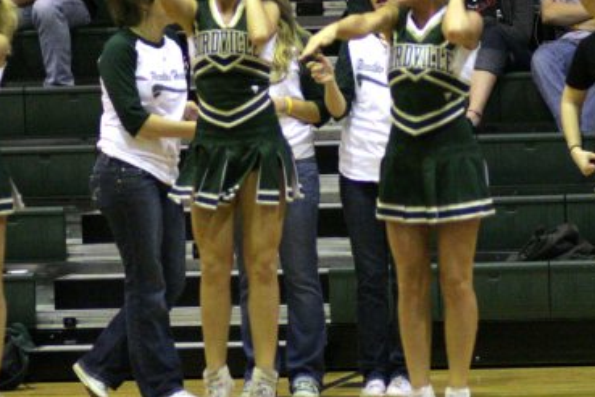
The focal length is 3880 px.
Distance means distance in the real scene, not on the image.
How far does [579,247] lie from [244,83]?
12.5 feet

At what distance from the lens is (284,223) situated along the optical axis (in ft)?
44.0

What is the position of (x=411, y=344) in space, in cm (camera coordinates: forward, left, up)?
(1151, -34, -43)

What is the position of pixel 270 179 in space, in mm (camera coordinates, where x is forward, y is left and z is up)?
(12033, 85, 57)

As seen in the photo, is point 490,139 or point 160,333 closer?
point 160,333

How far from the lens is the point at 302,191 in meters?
13.7

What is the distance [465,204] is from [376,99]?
2.40 metres

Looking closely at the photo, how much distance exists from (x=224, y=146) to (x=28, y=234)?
15.6 ft

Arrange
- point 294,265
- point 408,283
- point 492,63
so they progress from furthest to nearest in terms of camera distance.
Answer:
point 492,63
point 294,265
point 408,283

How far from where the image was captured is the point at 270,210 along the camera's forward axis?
12120 millimetres

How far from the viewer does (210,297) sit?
12.1 meters

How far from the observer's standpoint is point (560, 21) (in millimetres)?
17029

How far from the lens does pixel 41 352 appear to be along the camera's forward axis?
51.5ft

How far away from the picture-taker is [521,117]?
59.3 feet

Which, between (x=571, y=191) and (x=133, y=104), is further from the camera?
(x=571, y=191)

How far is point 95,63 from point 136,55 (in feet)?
19.1

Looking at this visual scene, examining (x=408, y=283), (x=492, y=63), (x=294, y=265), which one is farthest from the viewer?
(x=492, y=63)

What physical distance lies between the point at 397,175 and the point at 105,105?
255cm

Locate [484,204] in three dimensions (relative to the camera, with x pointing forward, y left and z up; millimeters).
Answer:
(11434, -551, -17)

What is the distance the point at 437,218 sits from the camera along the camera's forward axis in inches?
448

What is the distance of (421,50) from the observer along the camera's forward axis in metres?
11.5

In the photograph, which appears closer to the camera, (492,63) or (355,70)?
(355,70)

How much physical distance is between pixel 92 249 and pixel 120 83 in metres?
3.95
